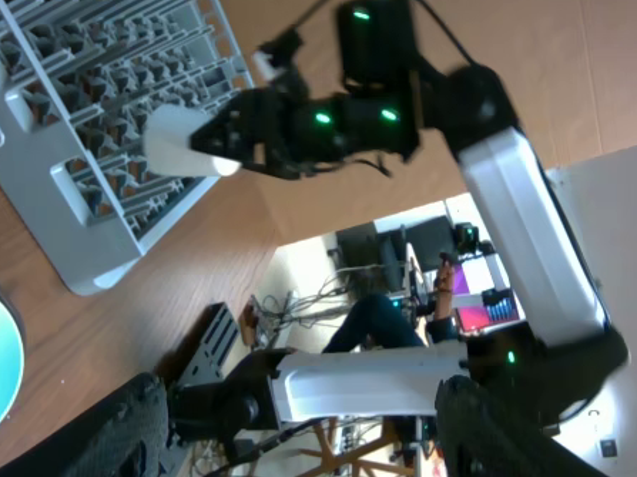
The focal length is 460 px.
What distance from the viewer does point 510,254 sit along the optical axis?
38.6cm

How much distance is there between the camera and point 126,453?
0.252 feet

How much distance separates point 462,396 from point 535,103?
88.7 cm

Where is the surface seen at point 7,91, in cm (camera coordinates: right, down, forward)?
(-26.0, -12.3, 37.4)

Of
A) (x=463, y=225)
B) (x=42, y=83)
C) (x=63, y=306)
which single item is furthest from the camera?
(x=463, y=225)

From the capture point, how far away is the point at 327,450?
6.390 feet

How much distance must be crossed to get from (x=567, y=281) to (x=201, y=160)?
33.8 cm

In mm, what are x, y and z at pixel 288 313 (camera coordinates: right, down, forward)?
(-190, 473, 2912)

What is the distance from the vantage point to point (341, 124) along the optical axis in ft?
1.288

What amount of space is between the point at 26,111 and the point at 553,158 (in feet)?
2.810

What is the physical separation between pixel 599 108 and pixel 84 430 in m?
0.979

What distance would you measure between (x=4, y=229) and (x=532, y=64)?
2.751 feet

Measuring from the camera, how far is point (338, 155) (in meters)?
0.406

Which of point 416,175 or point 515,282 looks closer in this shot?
point 515,282

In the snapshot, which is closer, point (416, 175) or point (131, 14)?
point (131, 14)

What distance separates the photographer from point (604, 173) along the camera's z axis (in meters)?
3.613

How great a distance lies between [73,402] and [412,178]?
72.5cm

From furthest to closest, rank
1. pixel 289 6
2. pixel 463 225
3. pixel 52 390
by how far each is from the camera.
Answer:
pixel 463 225 → pixel 289 6 → pixel 52 390

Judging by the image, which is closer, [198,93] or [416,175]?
[198,93]

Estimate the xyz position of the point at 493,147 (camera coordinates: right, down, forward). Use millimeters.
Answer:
(134, -70, 359)

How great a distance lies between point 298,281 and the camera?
314.8 centimetres

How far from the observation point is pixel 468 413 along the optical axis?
0.286 feet

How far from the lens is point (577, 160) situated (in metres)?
0.881
